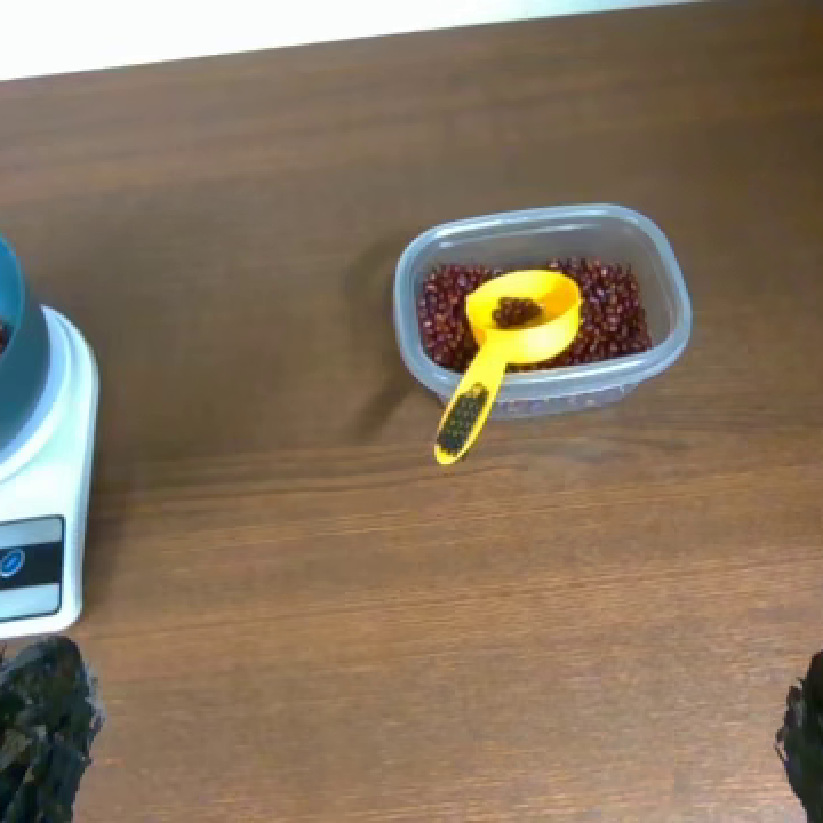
Along the approach vector, what's the offset from the TCP to the yellow scoop?
About 31.3 centimetres.
Tell me the sideways offset of the yellow scoop relative to the end effector.
Right: 4.4 centimetres.
